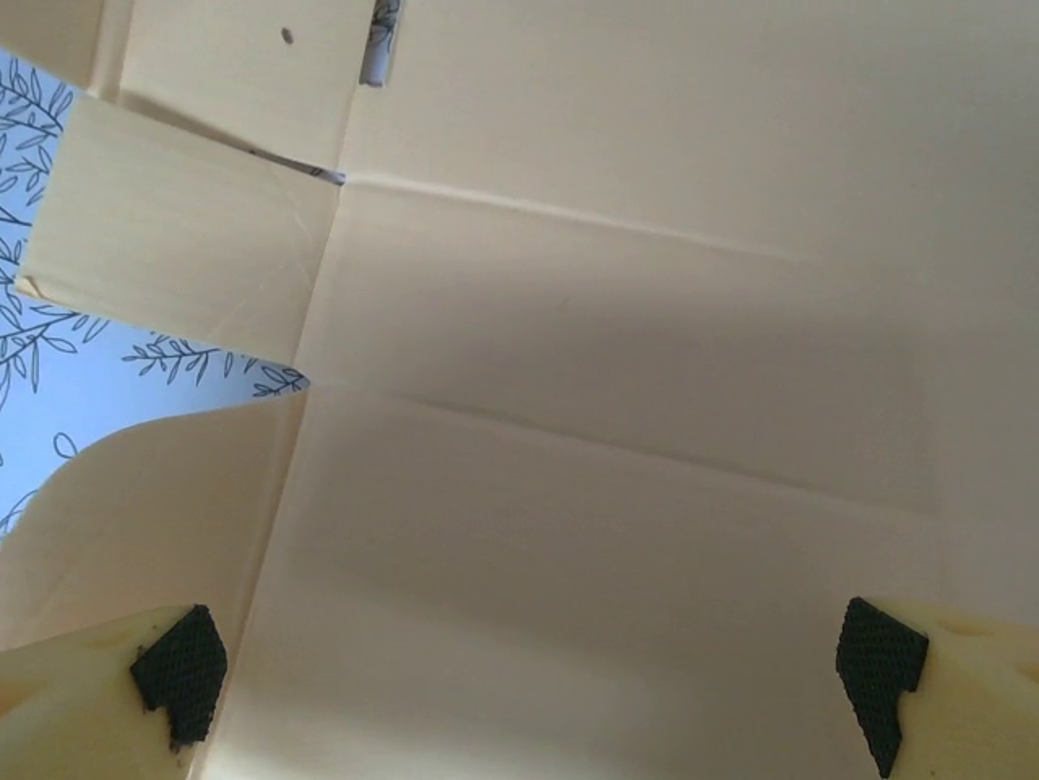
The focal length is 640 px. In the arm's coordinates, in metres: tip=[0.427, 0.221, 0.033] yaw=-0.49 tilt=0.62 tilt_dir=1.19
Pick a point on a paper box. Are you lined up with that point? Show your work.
Paper box: at (655, 309)
Where the gripper would land if lowered vertically: (539, 612)
Gap right in the picture ≈ 0.023 m
Gap up in the picture ≈ 0.053 m
Picture right, in the arm's axes = (cos(yaw), sin(yaw)) = (cos(-0.49), sin(-0.49)) = (0.882, -0.471)
Picture up, in the arm's axes = (-sin(yaw), cos(yaw)) = (0.471, 0.882)
Move = gap right × picture right + gap up × picture up = 0.023 × (0.882, -0.471) + 0.053 × (0.471, 0.882) = (0.045, 0.036) m
New position = tip + move = (0.427, 0.221) + (0.045, 0.036) = (0.472, 0.257) m
Distance to move = √(0.045² + 0.036²) = 0.058 m
Lined up (within 0.02 m)? 0.058 ≥ 0.02, so no
